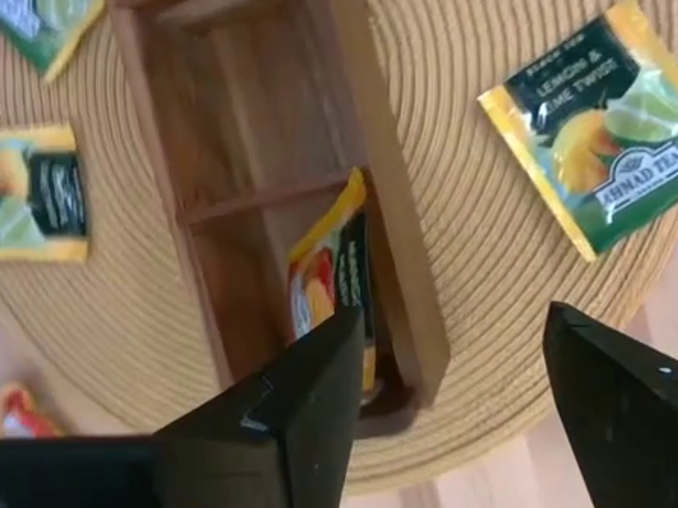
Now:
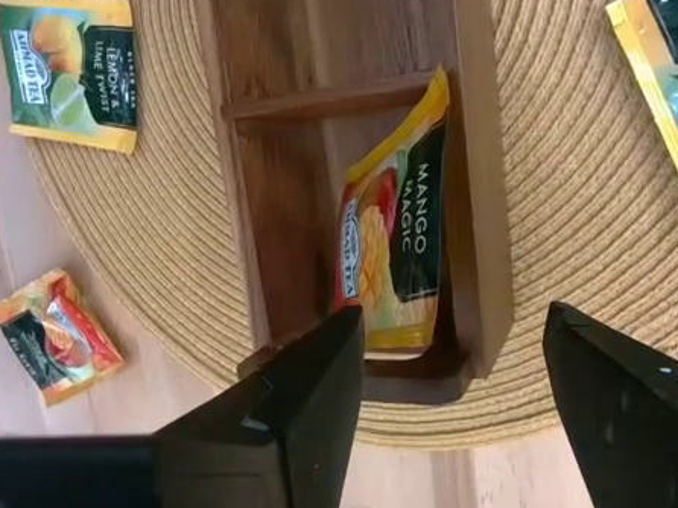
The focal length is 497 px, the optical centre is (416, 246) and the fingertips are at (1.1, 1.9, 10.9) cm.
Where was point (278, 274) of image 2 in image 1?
[239, 348]
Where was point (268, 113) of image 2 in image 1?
[217, 215]
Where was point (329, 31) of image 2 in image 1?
[259, 140]
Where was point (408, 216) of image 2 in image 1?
[344, 286]
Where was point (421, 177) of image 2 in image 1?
[351, 252]
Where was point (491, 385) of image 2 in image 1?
[439, 416]
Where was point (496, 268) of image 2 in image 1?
[427, 314]
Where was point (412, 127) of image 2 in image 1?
[340, 211]
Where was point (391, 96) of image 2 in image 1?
[319, 189]
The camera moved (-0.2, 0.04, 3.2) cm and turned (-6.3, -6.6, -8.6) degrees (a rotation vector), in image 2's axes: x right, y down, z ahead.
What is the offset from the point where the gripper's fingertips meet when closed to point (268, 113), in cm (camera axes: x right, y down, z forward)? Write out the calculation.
Same point in image 1: (217, 215)
Lens distortion: small
Without the rotation = (217, 215) rotated by (6.3, 6.6, 8.6) degrees = (289, 137)
Disparity in y = 137 - 113 = 24 px
Pixels from centre = 137 - 246 = -109 px
Depth = (focal length × move down - pixels from centre × move ahead) / disparity = (497 × 0.04 - (-109) × 3.2) / 24 = (19.88 - (-348.8)) / 24 = 368.68 / 24 = 15.4 cm
Right of the camera = (x - centre x) × depth / focal length = (268 - 416) × 15.4 / 497 = -4.6 cm
Down from the camera = (y - centre y) × depth / focal length = (113 - 246) × 15.4 / 497 = -4.1 cm
From the fingertips = (right, down, depth) - fingertips = (-4.6, -4.1, 15.4) - (1.1, 1.9, 10.9) = (-5.7, -6.0, 4.5) cm
Between the fingers? no
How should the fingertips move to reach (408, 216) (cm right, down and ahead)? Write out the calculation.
Same point in image 1: (344, 286)
Lens distortion: small
Without the rotation = (344, 286) rotated by (6.3, 6.6, 8.6) degrees = (401, 224)
Disparity in y = 224 - 216 = 8 px, too small to triangulate
Depth by eye ≈ 12.3 cm
Right of the camera = (x - centre x) × depth / focal length = (408 - 416) × 12.3 / 497 = -0.2 cm
Down from the camera = (y - centre y) × depth / focal length = (216 - 246) × 12.3 / 497 = -0.7 cm
From the fingertips = (right, down, depth) - fingertips = (-0.2, -0.7, 12.3) - (1.1, 1.9, 10.9) = (-1.3, -2.6, 1.4) cm
Between the fingers? no
